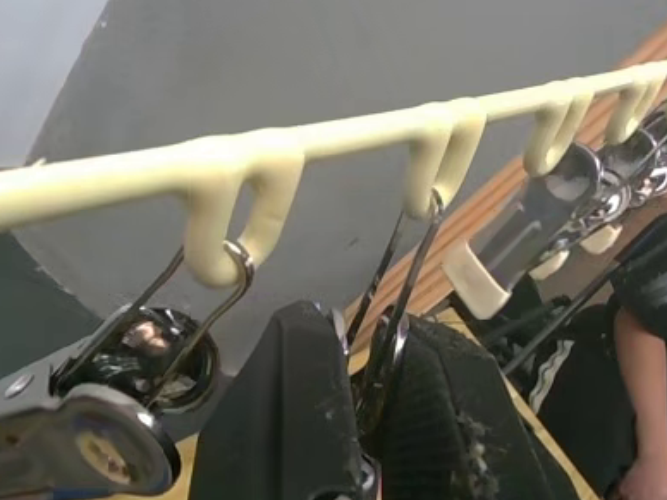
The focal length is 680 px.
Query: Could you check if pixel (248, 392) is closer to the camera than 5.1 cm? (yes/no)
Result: no
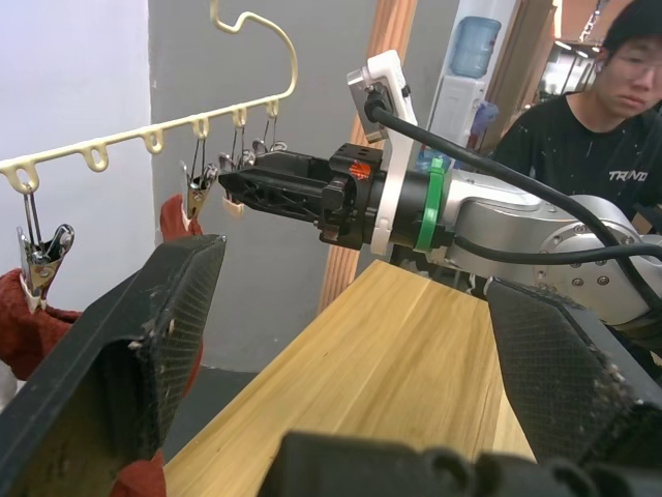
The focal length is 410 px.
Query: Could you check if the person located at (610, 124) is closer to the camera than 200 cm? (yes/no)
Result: yes
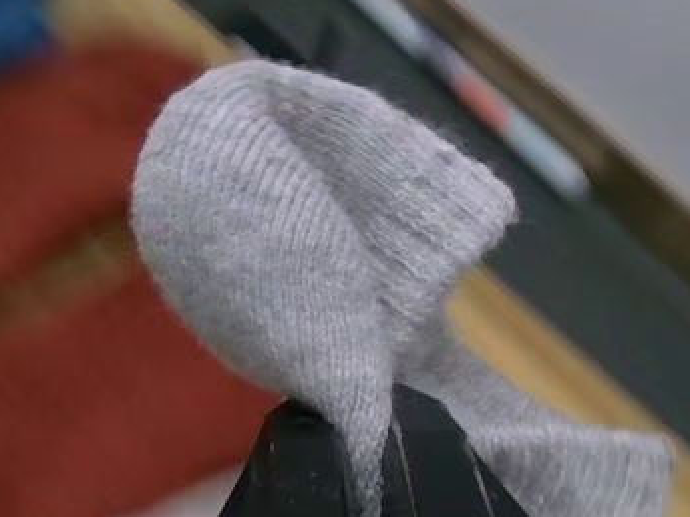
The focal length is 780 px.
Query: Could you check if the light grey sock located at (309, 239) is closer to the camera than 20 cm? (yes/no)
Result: yes
